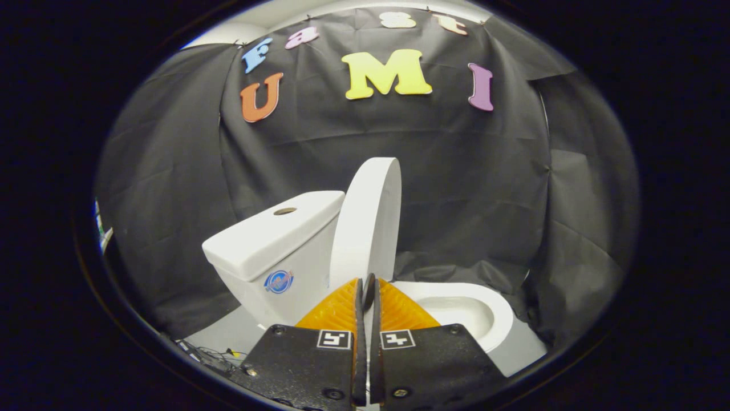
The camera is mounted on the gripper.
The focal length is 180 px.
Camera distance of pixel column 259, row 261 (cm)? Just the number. 18.7
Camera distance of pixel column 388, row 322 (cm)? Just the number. 8.0
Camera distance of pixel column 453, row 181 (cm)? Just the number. 82.5
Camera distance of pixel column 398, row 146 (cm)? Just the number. 81.1
